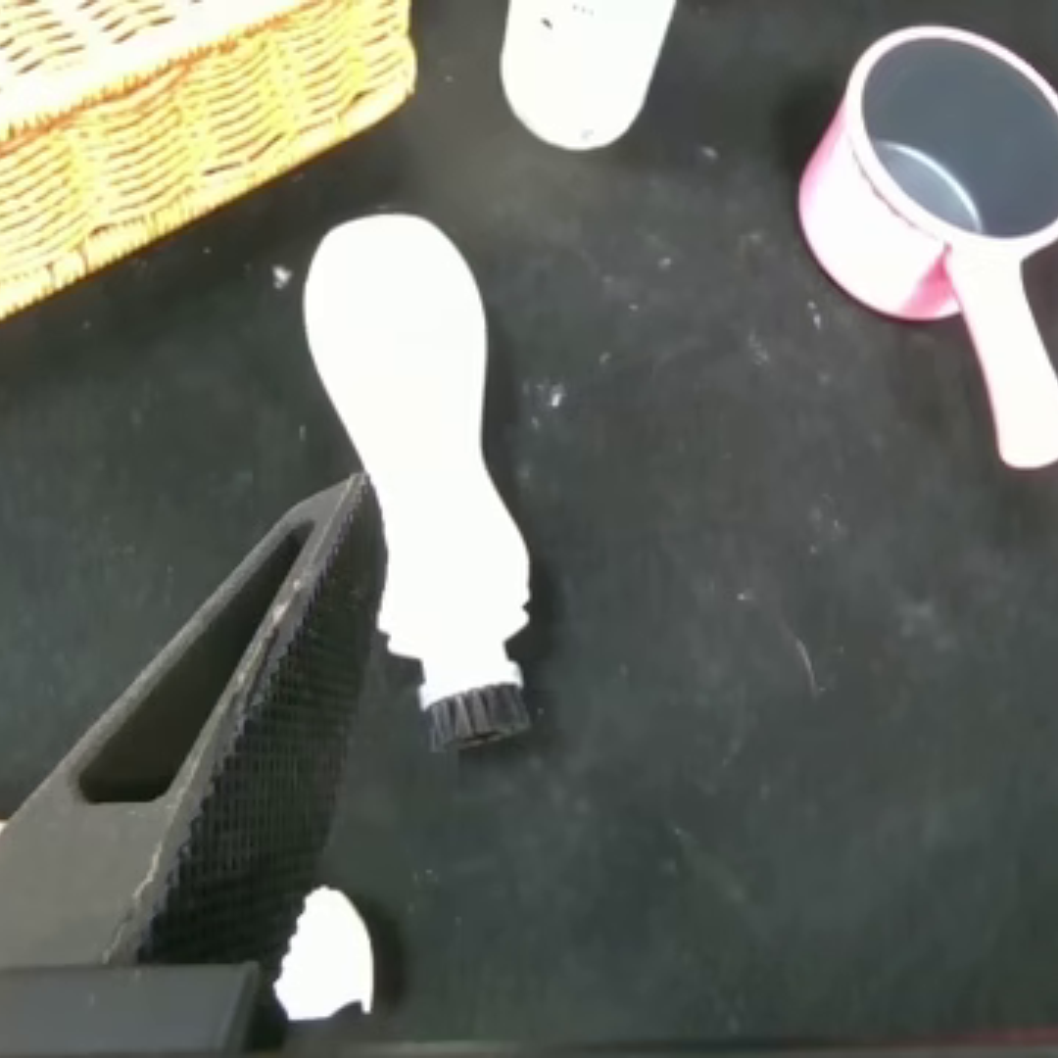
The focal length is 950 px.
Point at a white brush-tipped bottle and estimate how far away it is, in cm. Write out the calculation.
Location: (392, 295)
Edges: (369, 218), (498, 737)
Span in pixels = sqrt((498 - 369)^2 + (737 - 218)^2) = 535 px
True span ≈ 14.7 cm
Depth = focal length * true span / span in pixels = 950 * 14.7 / 535 = 26.1 cm
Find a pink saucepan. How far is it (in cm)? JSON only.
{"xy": [947, 171], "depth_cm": 35.3}
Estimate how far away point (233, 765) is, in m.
0.076
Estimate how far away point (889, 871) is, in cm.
27.6
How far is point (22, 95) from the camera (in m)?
0.214
